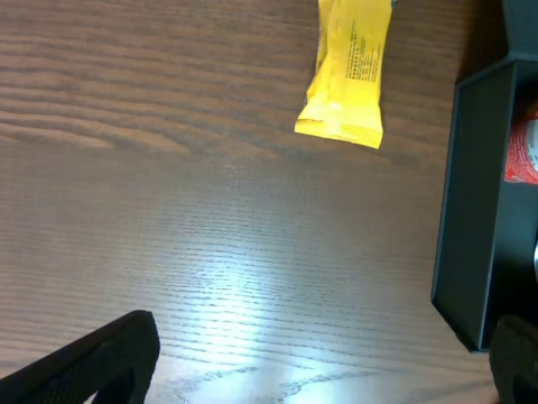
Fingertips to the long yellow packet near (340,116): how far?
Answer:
Approx. 20 centimetres
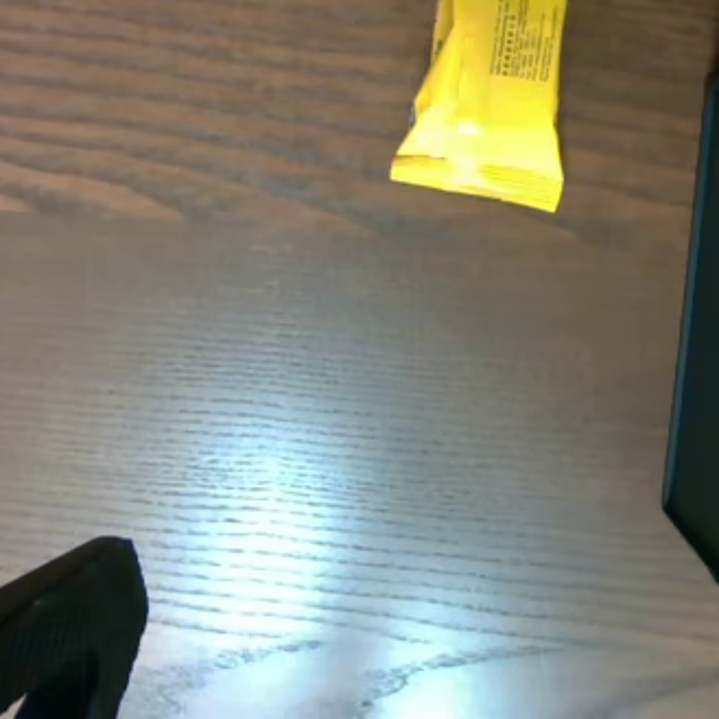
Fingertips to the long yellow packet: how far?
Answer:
Approx. 20 centimetres
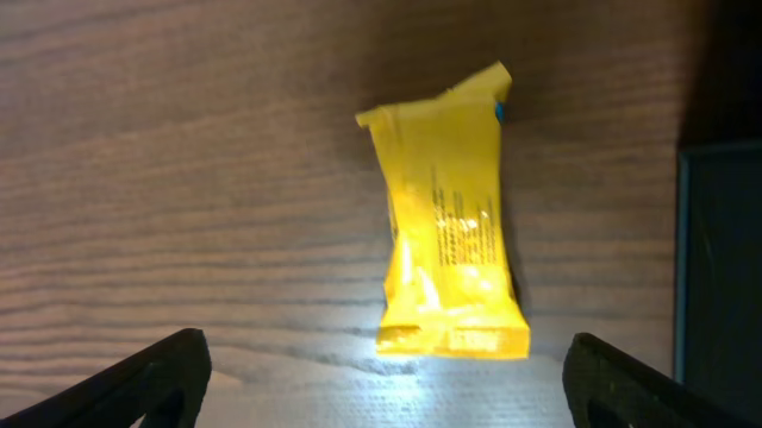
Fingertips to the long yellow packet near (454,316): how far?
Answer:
Approx. 7 centimetres
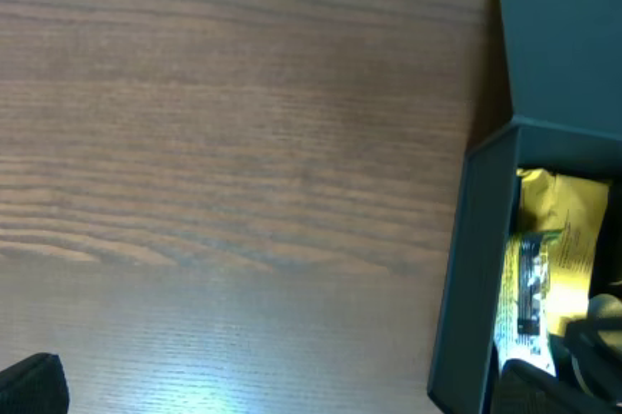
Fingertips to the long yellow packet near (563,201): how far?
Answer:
Approx. 29 centimetres
